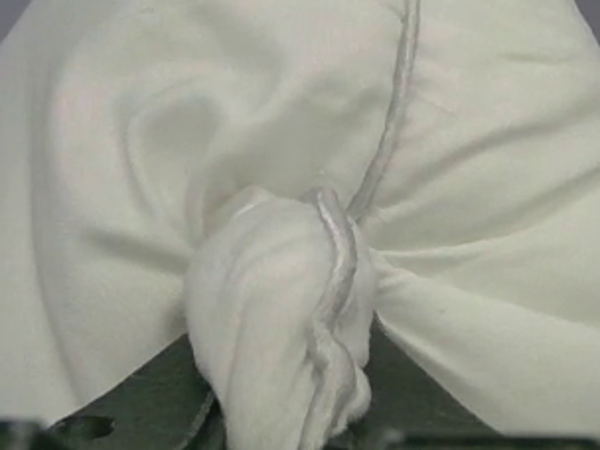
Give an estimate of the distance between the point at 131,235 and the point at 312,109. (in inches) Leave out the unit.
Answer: 1.6
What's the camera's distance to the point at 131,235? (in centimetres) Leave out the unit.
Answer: 14.0
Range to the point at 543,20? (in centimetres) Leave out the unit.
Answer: 17.0
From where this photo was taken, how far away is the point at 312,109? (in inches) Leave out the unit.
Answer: 5.7
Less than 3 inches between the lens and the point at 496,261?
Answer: No
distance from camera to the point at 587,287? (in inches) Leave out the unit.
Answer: 5.9
